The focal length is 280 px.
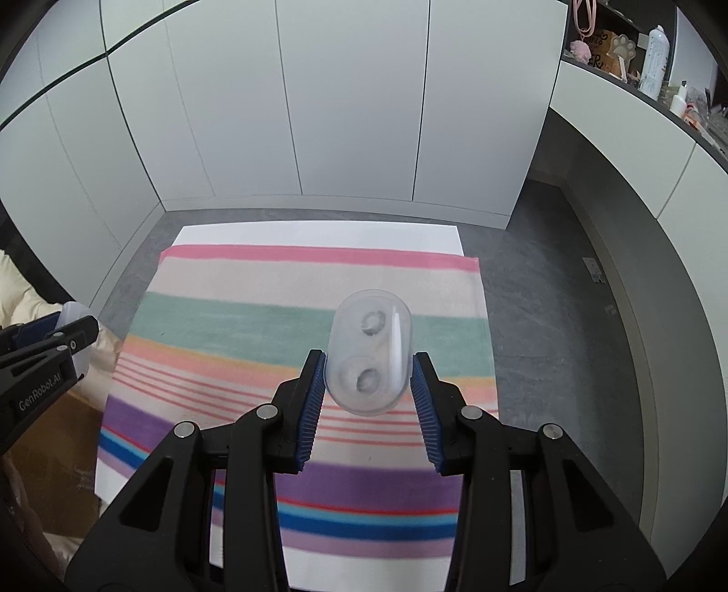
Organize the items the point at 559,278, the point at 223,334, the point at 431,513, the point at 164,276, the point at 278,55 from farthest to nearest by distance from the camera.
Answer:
the point at 559,278
the point at 278,55
the point at 164,276
the point at 223,334
the point at 431,513

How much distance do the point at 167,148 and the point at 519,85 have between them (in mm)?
1464

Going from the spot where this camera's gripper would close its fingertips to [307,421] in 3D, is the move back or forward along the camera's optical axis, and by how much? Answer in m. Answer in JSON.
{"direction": "back", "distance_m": 0.049}

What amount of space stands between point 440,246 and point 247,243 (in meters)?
0.33

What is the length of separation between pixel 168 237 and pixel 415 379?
4.852 feet

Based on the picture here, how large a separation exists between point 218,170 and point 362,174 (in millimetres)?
660

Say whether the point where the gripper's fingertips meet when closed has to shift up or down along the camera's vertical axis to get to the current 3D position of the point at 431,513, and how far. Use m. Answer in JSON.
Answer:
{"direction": "down", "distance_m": 0.202}

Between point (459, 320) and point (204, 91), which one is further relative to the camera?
point (204, 91)

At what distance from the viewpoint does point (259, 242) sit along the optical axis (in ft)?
1.48

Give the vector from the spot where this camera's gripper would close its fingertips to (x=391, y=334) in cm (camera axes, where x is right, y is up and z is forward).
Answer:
(1.2, 1.4, 0.7)

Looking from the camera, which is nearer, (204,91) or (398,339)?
(398,339)

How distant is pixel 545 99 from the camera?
0.63 meters

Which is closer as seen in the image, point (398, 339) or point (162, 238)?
point (398, 339)

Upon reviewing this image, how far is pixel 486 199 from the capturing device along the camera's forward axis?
1031 millimetres

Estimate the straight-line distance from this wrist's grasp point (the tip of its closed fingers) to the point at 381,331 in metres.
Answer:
0.02

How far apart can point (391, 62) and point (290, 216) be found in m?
0.77

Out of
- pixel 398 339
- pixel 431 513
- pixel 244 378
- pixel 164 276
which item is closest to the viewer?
pixel 398 339

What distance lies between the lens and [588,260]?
103.5cm

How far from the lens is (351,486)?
241 millimetres

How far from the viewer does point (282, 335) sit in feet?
1.15

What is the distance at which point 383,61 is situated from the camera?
0.66 m

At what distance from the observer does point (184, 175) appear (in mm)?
1085

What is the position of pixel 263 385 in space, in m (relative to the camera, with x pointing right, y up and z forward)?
(-0.122, -0.117, 0.308)

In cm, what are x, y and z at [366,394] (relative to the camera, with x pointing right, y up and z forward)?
(0.1, -4.9, 12.1)

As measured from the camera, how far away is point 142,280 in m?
0.99

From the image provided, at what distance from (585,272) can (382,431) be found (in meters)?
1.24

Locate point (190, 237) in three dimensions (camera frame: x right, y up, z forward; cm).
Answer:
(-34.1, 9.7, 46.7)
